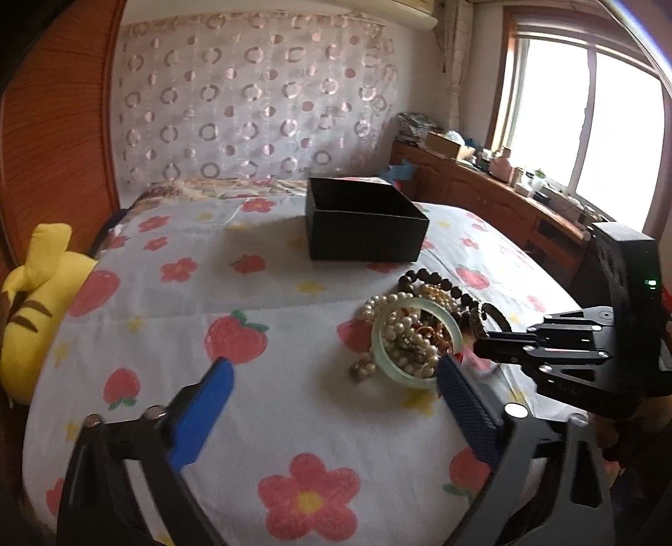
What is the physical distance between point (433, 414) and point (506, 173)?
1.802m

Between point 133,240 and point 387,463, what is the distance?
1.238 feet

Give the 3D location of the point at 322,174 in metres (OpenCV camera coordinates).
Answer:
(-0.108, -0.959, 2.073)

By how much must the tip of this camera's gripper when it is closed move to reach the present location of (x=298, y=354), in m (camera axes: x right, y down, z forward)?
(-0.026, 0.014, 0.048)

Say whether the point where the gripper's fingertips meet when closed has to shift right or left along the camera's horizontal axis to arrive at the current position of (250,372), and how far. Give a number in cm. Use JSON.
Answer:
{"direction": "left", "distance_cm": 5.7}

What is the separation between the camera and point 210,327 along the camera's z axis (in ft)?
0.604

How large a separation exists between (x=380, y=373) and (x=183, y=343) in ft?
0.486

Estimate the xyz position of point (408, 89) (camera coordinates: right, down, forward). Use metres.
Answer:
(0.645, -1.747, 1.738)

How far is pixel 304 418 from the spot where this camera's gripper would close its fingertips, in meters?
0.050

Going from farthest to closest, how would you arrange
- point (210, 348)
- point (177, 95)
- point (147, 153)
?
point (147, 153) → point (177, 95) → point (210, 348)

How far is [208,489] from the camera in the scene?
3.66 inches

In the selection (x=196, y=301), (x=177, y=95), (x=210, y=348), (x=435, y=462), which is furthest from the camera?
(x=177, y=95)

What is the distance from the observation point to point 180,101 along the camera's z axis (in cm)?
127.3

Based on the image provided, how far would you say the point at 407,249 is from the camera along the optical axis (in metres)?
0.280

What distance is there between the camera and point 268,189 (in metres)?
1.202

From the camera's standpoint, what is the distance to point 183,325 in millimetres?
180

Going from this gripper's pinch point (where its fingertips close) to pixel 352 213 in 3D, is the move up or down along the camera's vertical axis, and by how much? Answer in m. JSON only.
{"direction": "up", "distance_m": 0.105}

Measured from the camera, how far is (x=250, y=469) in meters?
0.109

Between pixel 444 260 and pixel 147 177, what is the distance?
7.220 ft

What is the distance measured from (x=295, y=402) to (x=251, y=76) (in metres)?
2.102

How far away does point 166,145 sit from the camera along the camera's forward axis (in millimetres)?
1445

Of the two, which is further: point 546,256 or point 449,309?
point 546,256

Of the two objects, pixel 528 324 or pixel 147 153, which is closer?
pixel 528 324

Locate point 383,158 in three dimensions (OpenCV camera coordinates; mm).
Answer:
(437, -1154, 2115)

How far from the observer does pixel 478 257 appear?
33.9cm

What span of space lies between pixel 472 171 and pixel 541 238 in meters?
0.636

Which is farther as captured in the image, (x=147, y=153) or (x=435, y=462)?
(x=147, y=153)
